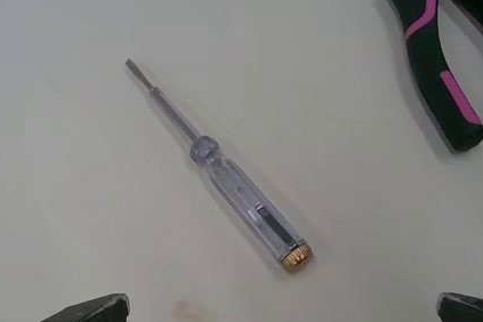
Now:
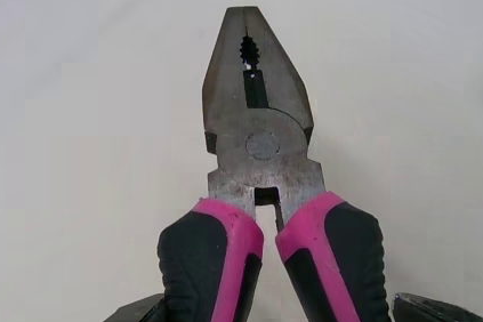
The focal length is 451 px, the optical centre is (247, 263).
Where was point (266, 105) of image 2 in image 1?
out of view
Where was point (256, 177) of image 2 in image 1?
out of view
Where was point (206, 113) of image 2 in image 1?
out of view
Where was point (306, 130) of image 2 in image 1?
out of view
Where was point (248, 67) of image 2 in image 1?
out of view
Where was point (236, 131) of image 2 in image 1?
out of view
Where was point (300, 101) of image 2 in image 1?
out of view
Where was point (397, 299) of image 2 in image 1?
on the gripper
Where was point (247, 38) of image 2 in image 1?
out of view
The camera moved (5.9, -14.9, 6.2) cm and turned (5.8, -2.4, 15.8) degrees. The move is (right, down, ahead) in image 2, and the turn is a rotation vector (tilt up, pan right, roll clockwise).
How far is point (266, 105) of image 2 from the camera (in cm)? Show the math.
In image 1: out of view, so can't triangulate
Estimated depth ≈ 11.0 cm
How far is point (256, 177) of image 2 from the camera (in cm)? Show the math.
In image 1: out of view, so can't triangulate
Estimated depth ≈ 10.3 cm
